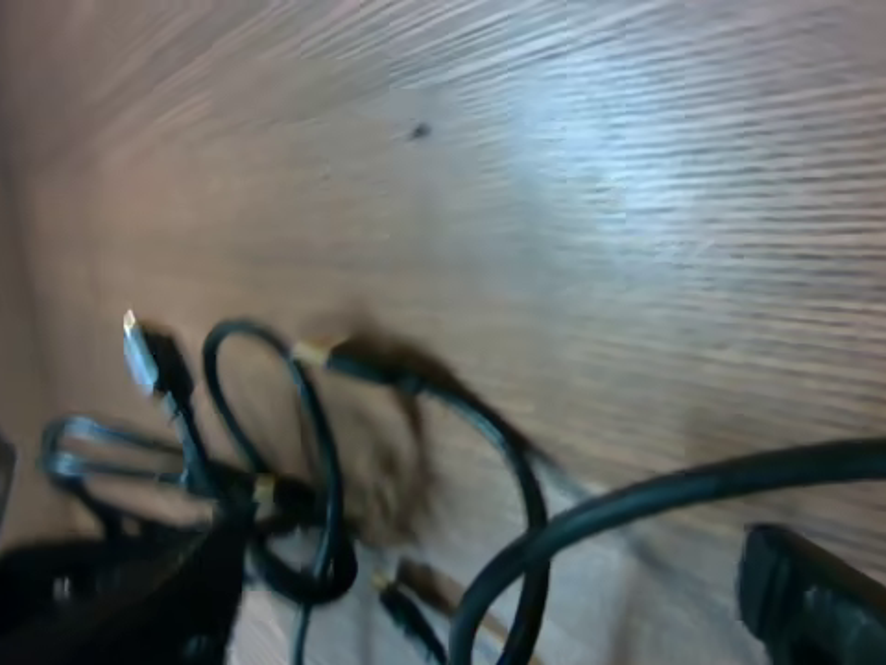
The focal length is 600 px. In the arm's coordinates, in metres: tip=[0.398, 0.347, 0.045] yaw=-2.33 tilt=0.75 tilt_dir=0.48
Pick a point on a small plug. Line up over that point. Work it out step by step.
Small plug: pixel (157, 362)
Spot straight below the gripper: (657, 453)
Gap right in the picture: about -0.146 m
Gap up in the picture: about 0.005 m
Picture right, in the arm's axes = (cos(yaw), sin(yaw)) = (cos(-2.33), sin(-2.33)) = (-0.688, -0.725)
Picture up, in the arm's axes = (-sin(yaw), cos(yaw)) = (0.725, -0.688)
Move = gap right * picture right + gap up * picture up = -0.146 * (-0.688, -0.725) + 0.005 * (0.725, -0.688) = (0.104, 0.102) m
Goal = tip + move = (0.398, 0.347) + (0.104, 0.102) = (0.502, 0.449) m
Distance to move = sqrt(0.104^2 + 0.102^2) = 0.146 m
Lined up before the move (within 0.02 m)? 0.146 >= 0.02, so no
